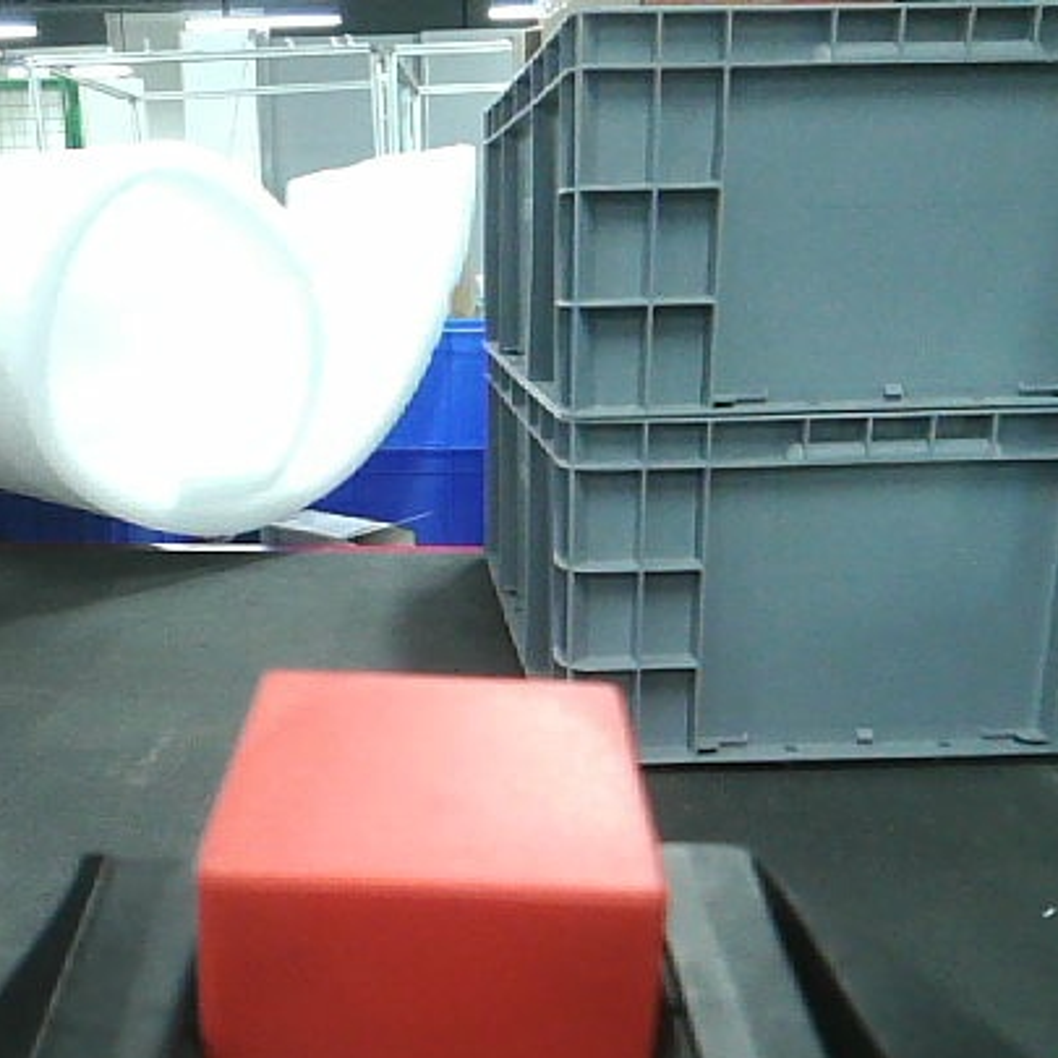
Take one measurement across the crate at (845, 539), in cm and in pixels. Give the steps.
Actual size ≈ 22.3 cm
Opposite edges: (832, 756), (853, 414)
Size in pixels = √((853 − 832)² + (756 − 414)²) = 343 px
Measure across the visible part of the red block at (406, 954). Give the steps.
Actual size ≈ 3.2 cm
Opposite edges: (201, 944), (660, 967)
Size in pixels = √((660 − 201)² + (967 − 944)²) = 460 px
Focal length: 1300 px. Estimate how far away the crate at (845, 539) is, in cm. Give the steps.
Depth = focal length × actual size ÷ size in pixels = 1300 × 22.3 ÷ 343 = 84.5 cm
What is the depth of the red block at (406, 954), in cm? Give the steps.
Depth = focal length × actual size ÷ size in pixels = 1300 × 3.2 ÷ 460 = 9.0 cm
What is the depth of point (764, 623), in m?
0.836
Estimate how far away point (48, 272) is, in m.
1.163
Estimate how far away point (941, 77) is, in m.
0.751
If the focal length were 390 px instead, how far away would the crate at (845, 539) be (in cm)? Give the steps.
Depth = focal length × actual size ÷ size in pixels = 390 × 22.3 ÷ 343 = 25.4 cm
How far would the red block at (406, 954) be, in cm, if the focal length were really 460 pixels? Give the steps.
Depth = focal length × actual size ÷ size in pixels = 460 × 3.2 ÷ 460 = 3.2 cm
